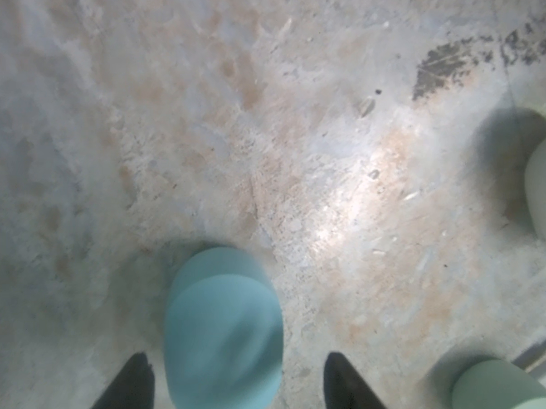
farthest of pixel x=350, y=1 and pixel x=540, y=77 = pixel x=540, y=77
farther of pixel x=289, y=42 and pixel x=346, y=223 = pixel x=346, y=223
dist pixel x=350, y=1 to pixel x=489, y=251 (mm) = 118
sensor-to-pixel x=114, y=252 distance (mm) = 110
pixel x=426, y=47–pixel x=346, y=223 distance (mm) = 65
3D dist pixel x=289, y=42 to pixel x=540, y=77 (mm) = 97
more distant: pixel x=489, y=251 or pixel x=426, y=47 = pixel x=489, y=251
